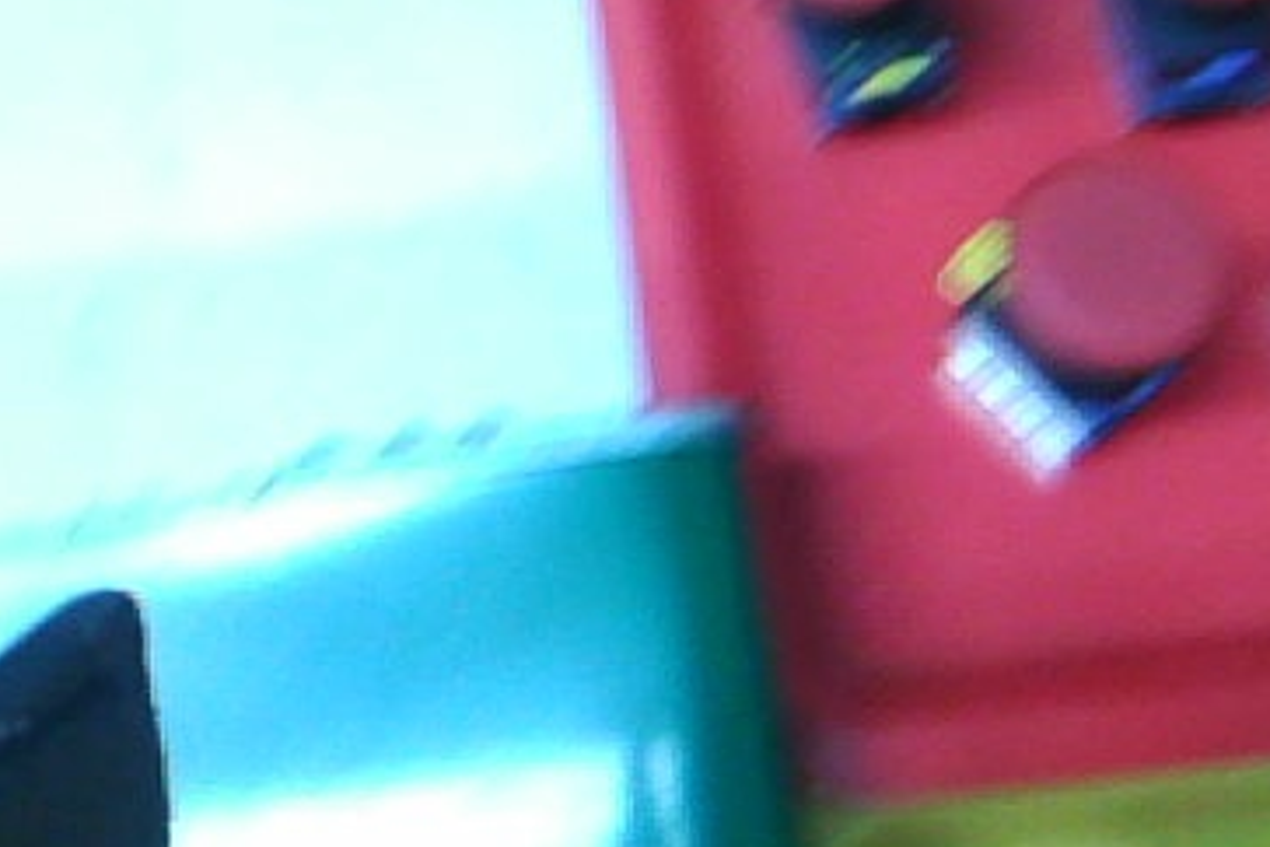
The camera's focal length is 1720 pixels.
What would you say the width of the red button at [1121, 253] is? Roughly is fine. ~3 cm.
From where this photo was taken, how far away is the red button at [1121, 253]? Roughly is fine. ~28 cm.
